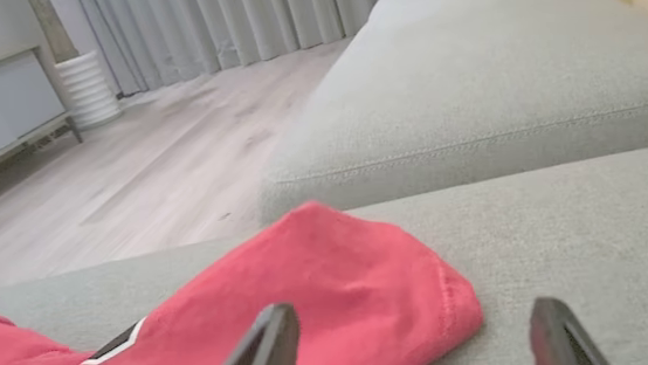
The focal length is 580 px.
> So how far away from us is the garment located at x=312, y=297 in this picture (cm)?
From where the picture was taken, the garment located at x=312, y=297 is about 22.9 centimeters away.
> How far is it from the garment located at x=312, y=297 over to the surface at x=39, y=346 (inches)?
Taking depth into account, the garment located at x=312, y=297 and the surface at x=39, y=346 are 7.2 inches apart.
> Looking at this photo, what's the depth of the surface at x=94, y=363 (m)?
The depth of the surface at x=94, y=363 is 0.229 meters.
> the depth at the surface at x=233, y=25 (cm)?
From the lens, the surface at x=233, y=25 is about 397.4 centimeters away.
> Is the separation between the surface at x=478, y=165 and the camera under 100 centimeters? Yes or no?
Yes
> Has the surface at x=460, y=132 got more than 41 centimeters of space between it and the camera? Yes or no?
Yes
